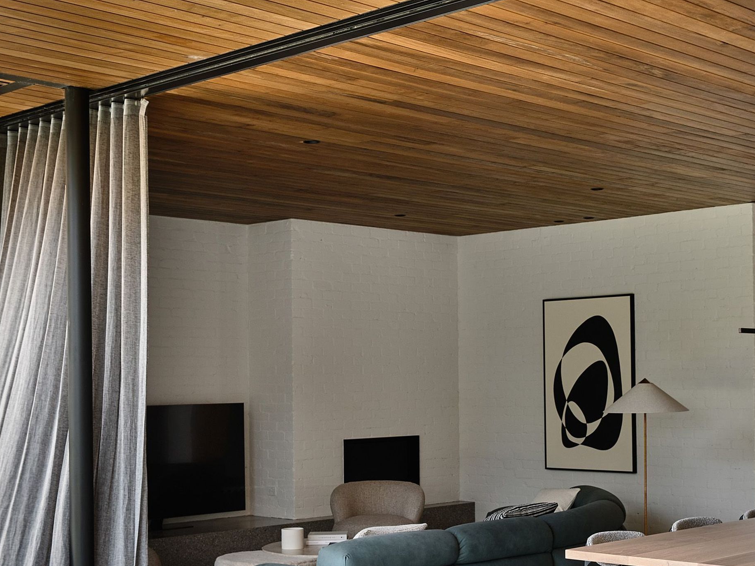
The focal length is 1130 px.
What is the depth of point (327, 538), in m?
7.727
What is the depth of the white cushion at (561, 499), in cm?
821.1
